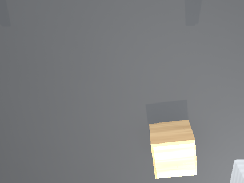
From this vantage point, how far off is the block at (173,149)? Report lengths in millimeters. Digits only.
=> 182
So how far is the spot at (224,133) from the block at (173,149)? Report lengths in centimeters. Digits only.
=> 5.3
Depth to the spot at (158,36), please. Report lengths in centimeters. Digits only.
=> 18.2
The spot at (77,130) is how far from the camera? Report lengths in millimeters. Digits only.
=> 216
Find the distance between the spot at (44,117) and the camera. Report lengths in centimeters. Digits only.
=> 21.2
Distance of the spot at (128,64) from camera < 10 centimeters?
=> no
